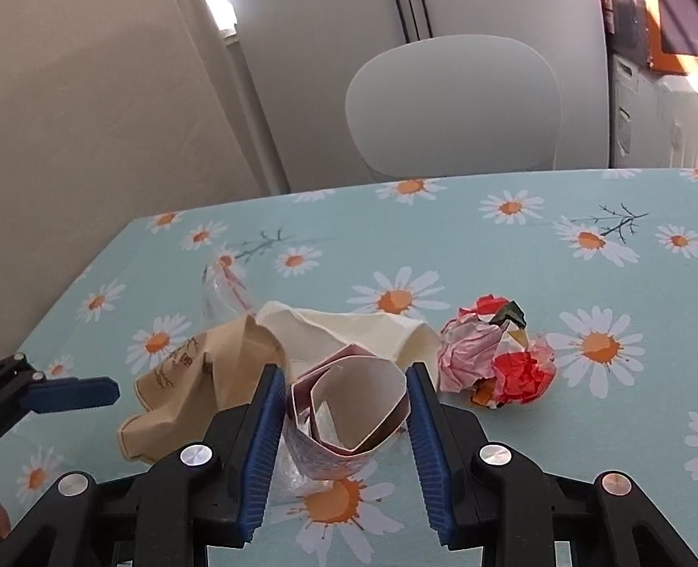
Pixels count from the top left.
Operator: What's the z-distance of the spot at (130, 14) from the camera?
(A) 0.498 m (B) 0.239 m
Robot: (A) 0.498 m
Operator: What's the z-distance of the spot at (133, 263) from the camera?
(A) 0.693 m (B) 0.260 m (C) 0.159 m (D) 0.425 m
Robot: (D) 0.425 m
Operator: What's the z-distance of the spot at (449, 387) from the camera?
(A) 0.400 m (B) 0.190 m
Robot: (B) 0.190 m
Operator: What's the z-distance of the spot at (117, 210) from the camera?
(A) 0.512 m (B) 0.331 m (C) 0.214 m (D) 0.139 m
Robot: (A) 0.512 m
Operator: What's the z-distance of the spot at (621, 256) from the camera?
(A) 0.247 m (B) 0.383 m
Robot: (A) 0.247 m
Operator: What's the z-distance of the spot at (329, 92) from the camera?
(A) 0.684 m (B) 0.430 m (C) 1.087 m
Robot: (C) 1.087 m
